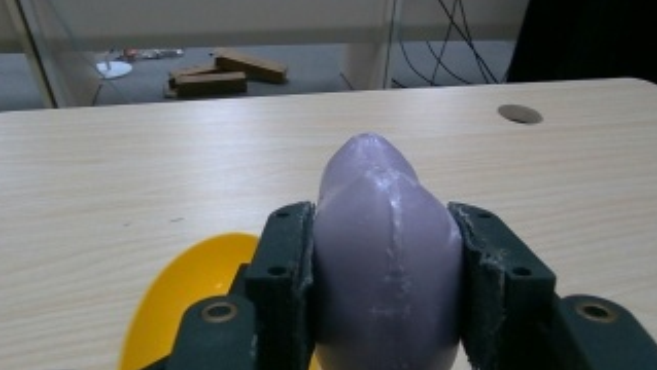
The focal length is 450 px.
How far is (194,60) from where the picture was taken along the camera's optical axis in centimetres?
282.8

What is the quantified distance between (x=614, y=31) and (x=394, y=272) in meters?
1.53

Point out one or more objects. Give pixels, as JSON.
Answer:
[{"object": "yellow dish", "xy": [174, 309]}]

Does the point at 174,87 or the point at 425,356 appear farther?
the point at 174,87

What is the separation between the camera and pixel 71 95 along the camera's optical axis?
1.95 meters

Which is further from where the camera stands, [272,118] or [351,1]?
[351,1]

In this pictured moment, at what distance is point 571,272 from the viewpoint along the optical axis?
0.30m

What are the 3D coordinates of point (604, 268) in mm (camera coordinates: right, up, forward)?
(195, -59, 305)

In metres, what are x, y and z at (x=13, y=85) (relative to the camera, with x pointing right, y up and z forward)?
(-1.702, 0.537, 2.492)

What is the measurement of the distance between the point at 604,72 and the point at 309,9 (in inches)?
38.75

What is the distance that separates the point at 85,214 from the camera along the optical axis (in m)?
0.33

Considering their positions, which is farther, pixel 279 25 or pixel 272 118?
pixel 279 25

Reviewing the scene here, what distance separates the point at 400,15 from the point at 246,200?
1695 mm

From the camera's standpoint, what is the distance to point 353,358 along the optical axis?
80mm

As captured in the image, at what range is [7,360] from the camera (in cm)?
22.8

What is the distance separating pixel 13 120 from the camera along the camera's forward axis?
441 mm

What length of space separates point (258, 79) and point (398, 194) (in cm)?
254.4

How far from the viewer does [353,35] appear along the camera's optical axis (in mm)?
1692
